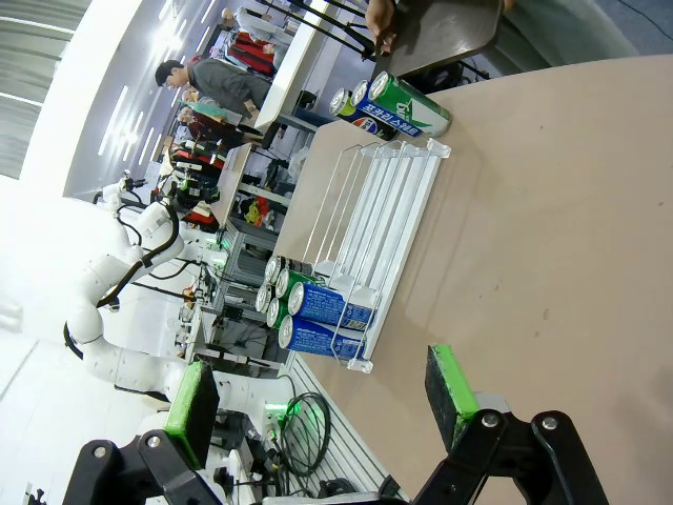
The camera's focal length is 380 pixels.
Operator: Could you estimate how far the spot at pixel (281, 247) is from the camera? Use a full sentence.
Robot: The estimated depth of the spot at pixel (281, 247) from the camera is 45.6 inches.
Operator: Tell me whether the spot at pixel (223, 380) is closer to the camera than the spot at pixel (271, 300).
Robot: nope
Operator: Which is farther out, the spot at pixel (518, 126) or the spot at pixel (294, 360)? Use a full sentence.
Robot: For the spot at pixel (518, 126) versus the spot at pixel (294, 360), the deeper object is the spot at pixel (294, 360).
Operator: Depth check: which is nearer the camera, the spot at pixel (81, 308) or the spot at pixel (518, 303)? Use a full sentence.
Robot: In the depth comparison of the spot at pixel (81, 308) and the spot at pixel (518, 303), the closer one is the spot at pixel (518, 303).
